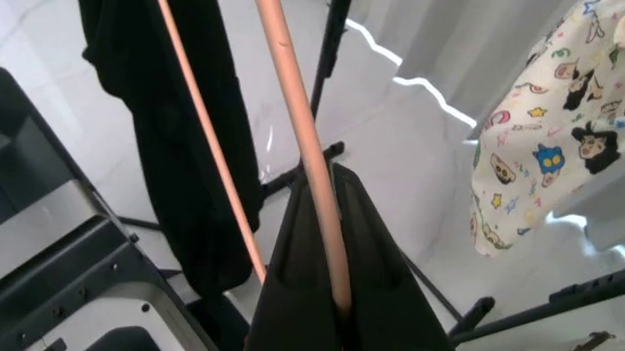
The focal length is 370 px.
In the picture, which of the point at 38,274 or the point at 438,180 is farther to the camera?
the point at 438,180

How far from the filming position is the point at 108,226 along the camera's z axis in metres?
0.344

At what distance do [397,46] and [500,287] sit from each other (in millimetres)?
1074

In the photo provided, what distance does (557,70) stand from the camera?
56.7 cm

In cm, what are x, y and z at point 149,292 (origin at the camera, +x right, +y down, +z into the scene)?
(-15.0, 10.8, 32.6)

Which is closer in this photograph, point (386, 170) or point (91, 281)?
point (91, 281)

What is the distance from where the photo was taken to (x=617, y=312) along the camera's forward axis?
1218 millimetres

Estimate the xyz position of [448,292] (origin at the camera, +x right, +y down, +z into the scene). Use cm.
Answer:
(42.8, 37.1, 117.6)

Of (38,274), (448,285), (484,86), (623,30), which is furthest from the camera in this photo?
(484,86)

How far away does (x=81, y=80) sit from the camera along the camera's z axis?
136.2 cm

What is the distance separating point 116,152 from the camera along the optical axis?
122.6 cm

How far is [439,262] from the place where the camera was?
1225mm

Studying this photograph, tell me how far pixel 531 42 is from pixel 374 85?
1.910 ft

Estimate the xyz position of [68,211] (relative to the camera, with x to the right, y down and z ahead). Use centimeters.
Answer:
(-23.5, 3.5, 33.6)

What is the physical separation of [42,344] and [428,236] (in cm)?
116.0

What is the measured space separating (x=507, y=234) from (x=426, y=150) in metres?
0.947

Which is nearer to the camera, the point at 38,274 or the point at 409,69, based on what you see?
the point at 38,274

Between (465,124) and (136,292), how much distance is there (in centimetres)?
149.3

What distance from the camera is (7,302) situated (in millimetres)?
306

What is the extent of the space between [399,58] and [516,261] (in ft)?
3.163

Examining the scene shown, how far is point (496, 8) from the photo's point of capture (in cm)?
128.6

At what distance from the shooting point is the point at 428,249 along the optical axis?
1.245 metres

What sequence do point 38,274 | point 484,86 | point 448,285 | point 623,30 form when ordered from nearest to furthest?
point 38,274 → point 623,30 → point 448,285 → point 484,86
